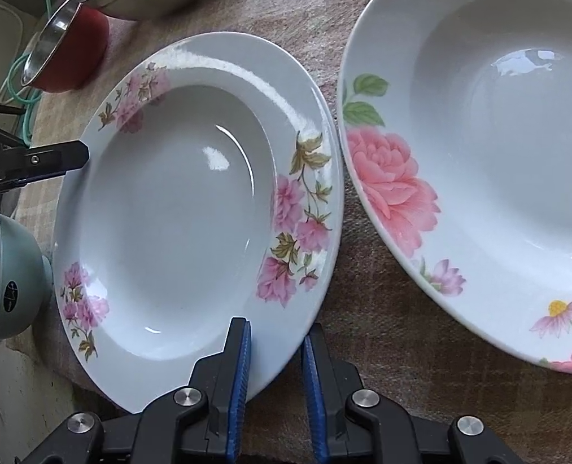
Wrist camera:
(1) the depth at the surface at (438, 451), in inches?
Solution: 2.5 in
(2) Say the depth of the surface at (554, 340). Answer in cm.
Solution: 7.6 cm
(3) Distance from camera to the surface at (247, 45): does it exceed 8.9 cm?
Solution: Yes
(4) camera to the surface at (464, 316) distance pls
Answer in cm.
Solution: 8.6 cm
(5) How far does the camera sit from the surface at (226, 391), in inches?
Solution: 3.3 in
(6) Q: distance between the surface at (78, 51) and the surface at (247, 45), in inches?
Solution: 8.2 in
